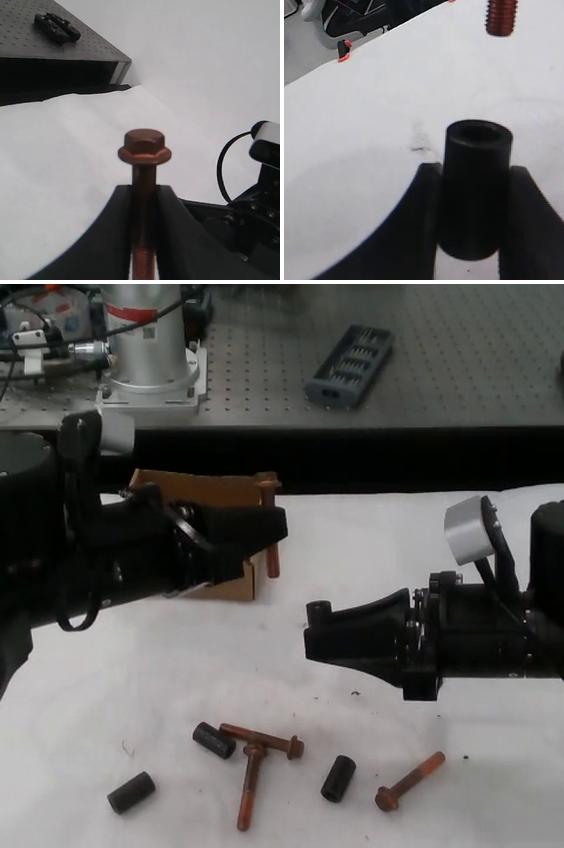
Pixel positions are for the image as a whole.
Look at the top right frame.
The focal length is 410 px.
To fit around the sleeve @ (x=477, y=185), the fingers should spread 1.7 cm.
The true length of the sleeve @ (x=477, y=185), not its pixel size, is 3.6 cm.
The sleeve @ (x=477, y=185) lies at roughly 10.3 cm from the camera.
